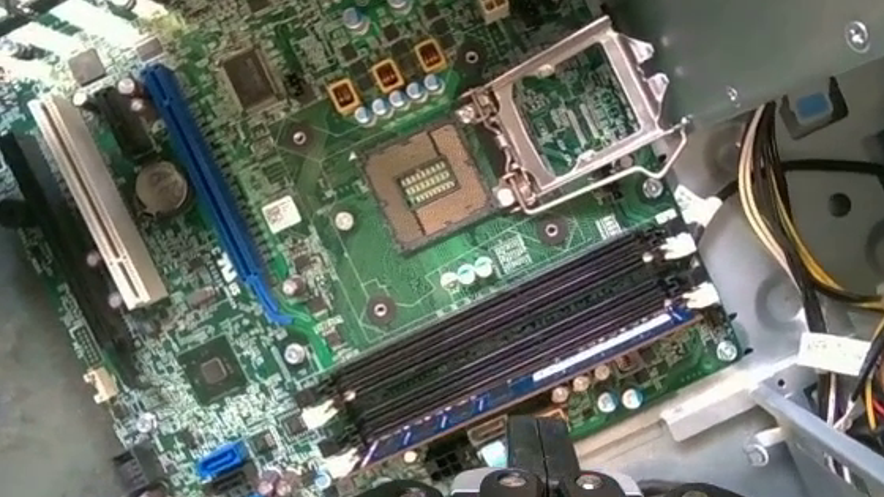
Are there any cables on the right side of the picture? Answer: Yes, several cables.
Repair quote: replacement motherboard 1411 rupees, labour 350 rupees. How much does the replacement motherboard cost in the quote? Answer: 1411 rupees.
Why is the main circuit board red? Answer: It isn't red; it's green.
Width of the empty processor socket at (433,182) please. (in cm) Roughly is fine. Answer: 4cm
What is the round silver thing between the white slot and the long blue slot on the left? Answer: A coin cell battery.
